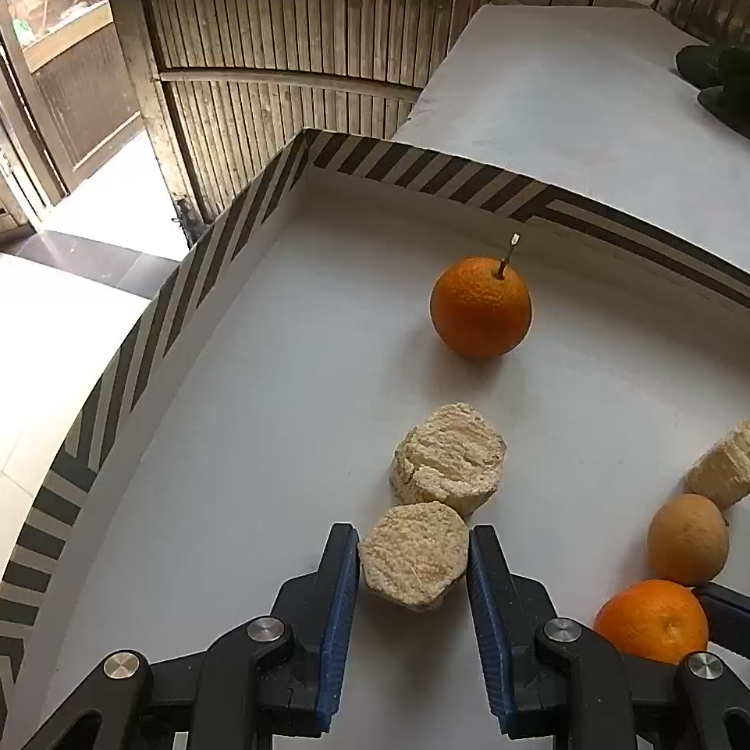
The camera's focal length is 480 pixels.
### Looking at the pale slice located at column 414, row 552, how wide is it in cm?
Close to 2.4 centimeters.

### Please report the distance between the lens and the tan round fruit located at column 687, row 538. Measure in cm.
Depth: 11.4 centimeters.

### Compute the norm of the vector from the tan round fruit located at column 687, row 538 to the pale slice located at column 414, row 552. Measure in cm.
My estimate is 7.5 centimeters.

